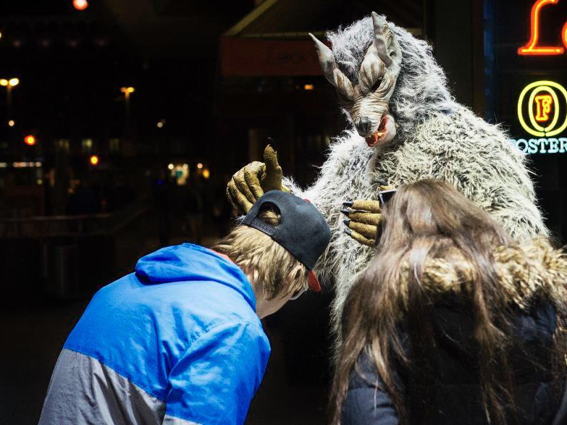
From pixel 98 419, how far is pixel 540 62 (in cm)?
319

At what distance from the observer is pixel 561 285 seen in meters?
1.58

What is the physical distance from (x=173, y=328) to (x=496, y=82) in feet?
8.97

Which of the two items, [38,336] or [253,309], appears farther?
[38,336]

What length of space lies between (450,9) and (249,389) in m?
2.41

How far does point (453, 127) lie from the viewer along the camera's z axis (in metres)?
2.57

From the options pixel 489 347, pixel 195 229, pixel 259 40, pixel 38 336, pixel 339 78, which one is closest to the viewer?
pixel 489 347

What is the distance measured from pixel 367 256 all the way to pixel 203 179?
42015 millimetres

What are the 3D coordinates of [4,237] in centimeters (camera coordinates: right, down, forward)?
(-377, 33, 955)

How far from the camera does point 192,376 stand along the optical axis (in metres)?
1.46

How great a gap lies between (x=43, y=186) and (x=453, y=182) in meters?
17.4

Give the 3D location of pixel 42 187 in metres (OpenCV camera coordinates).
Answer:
(-5.79, -0.59, 16.96)

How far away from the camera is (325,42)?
14.7 feet

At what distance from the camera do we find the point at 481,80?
3323 millimetres

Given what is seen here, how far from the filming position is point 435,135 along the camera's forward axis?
2567mm

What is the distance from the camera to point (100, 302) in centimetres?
170

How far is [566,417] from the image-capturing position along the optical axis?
1566 millimetres

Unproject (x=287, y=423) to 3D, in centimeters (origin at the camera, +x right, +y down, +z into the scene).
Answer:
(3, 144, 478)

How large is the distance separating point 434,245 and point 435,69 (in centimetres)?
127

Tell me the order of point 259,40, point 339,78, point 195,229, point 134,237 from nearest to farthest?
1. point 339,78
2. point 259,40
3. point 195,229
4. point 134,237

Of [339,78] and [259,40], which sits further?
[259,40]

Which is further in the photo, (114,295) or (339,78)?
(339,78)

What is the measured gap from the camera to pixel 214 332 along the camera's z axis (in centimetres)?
149
